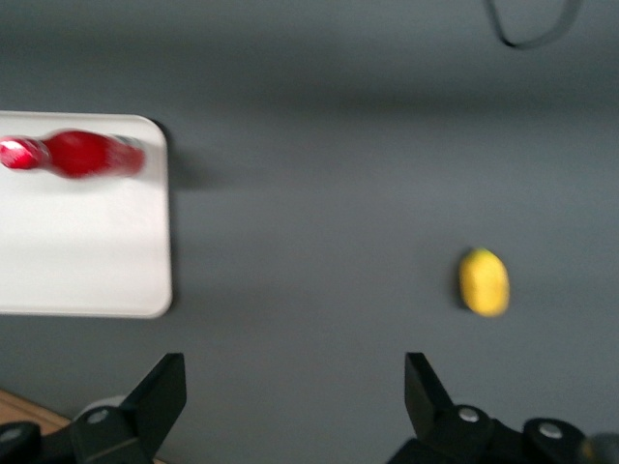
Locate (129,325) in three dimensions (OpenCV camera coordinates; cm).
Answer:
(-26.1, 13.1, 52.3)

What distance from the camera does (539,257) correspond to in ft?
1.719

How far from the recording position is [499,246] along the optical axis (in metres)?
0.519

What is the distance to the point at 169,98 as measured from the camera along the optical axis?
0.470 metres

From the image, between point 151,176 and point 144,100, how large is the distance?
96mm

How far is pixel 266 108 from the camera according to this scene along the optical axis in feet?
1.563

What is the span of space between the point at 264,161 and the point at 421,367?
40.3 cm

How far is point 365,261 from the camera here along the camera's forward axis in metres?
0.517

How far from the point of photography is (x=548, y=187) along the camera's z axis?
50.6 cm

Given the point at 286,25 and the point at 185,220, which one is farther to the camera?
the point at 185,220

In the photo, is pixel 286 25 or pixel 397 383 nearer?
pixel 286 25

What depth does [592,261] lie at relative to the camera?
1.731 feet

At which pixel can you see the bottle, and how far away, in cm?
(79,155), 34.9 cm

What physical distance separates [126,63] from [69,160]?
187 millimetres

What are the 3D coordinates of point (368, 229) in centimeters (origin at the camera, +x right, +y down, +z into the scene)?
(7.4, -0.4, 50.9)

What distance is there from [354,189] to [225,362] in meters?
0.307

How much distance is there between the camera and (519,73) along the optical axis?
47.9cm
